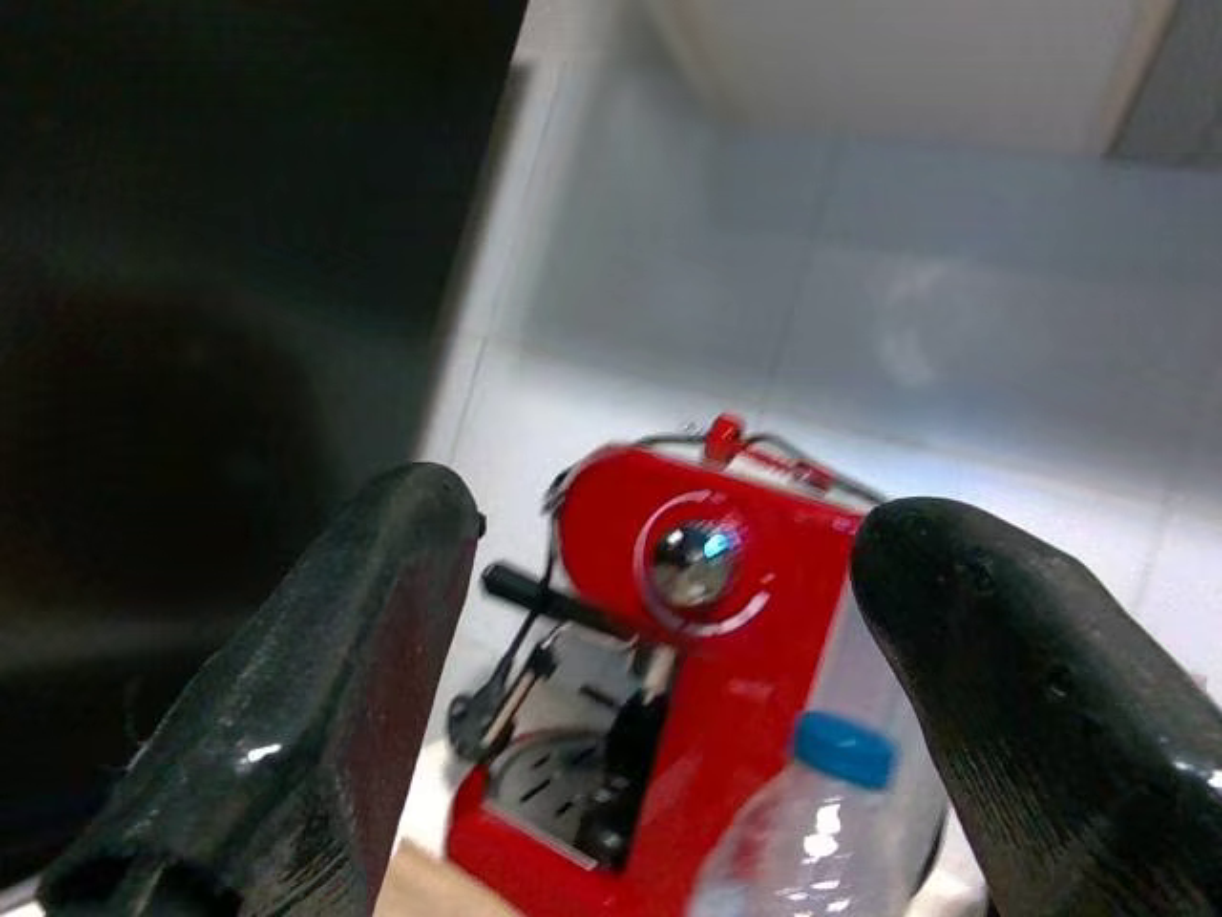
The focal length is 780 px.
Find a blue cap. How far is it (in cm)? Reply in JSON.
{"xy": [833, 746], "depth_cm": 22.6}
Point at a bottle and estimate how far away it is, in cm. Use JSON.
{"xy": [808, 851], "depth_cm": 21.8}
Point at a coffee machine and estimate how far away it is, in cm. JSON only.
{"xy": [701, 545], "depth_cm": 39.6}
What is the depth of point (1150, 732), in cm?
5.6
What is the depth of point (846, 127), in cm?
59.3
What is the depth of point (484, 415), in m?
0.75
